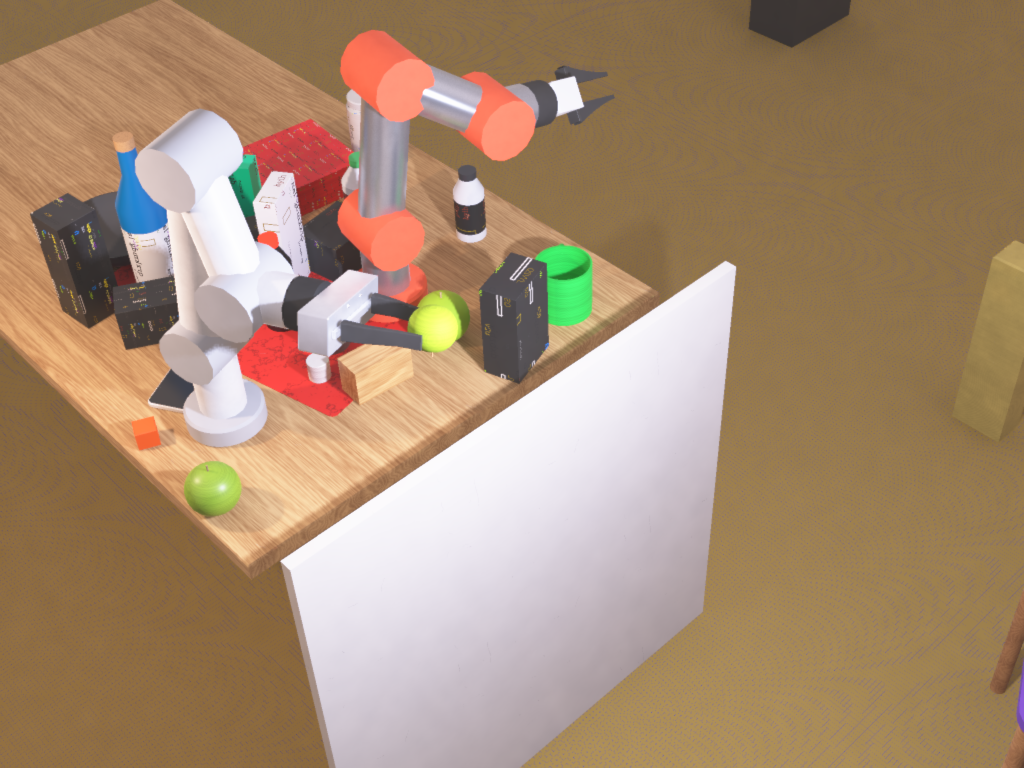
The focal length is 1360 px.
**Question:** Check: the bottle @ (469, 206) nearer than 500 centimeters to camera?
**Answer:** Yes

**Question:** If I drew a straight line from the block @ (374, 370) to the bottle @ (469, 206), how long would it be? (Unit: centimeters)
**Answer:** 39 centimeters

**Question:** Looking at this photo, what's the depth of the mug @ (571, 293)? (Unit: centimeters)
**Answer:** 209 centimeters

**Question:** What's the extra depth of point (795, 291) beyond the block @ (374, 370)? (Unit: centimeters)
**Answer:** 129 centimeters

